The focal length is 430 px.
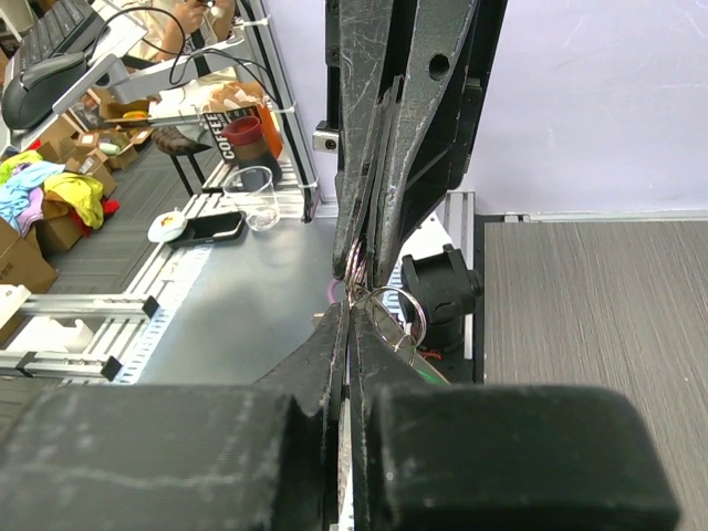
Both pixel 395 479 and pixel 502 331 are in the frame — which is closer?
pixel 395 479

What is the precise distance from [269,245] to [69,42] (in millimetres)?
399

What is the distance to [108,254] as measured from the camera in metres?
2.226

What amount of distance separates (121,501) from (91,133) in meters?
3.505

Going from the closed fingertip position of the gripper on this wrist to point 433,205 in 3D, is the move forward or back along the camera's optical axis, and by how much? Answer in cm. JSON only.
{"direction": "forward", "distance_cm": 4.9}

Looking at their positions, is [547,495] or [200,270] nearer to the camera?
[547,495]

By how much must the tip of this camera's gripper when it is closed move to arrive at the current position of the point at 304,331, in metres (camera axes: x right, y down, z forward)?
(-0.070, 0.077, 0.471)

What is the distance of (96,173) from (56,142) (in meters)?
0.343

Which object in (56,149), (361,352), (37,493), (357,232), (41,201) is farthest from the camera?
(56,149)

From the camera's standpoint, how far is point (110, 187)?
2.666 meters

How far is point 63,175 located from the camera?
7.518 ft

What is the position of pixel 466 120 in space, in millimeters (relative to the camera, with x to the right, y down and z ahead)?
(48, -63, 188)

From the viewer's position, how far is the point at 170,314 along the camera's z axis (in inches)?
27.39

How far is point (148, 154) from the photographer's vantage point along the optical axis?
2.998m

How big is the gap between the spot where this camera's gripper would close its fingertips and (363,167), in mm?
53

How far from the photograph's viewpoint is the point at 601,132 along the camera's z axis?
0.638 meters

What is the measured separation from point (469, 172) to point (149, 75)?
508mm

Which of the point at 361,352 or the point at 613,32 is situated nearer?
the point at 361,352

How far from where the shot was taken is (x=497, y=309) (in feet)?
1.922

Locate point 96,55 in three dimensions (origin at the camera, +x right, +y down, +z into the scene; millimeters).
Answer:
(-266, -215, 440)

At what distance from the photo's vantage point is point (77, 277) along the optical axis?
2.148 m

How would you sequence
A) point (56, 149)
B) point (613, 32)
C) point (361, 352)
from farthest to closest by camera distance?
point (56, 149) > point (613, 32) > point (361, 352)

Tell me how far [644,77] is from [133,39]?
2.052 ft

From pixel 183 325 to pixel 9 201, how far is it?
2.074 metres

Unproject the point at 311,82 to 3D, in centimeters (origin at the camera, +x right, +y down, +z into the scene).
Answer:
(-6.8, -28.3, 66.8)

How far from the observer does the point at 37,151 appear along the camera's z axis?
2475mm

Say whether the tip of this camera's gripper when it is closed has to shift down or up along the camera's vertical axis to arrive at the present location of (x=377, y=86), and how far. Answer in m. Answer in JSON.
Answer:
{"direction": "up", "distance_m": 0.083}
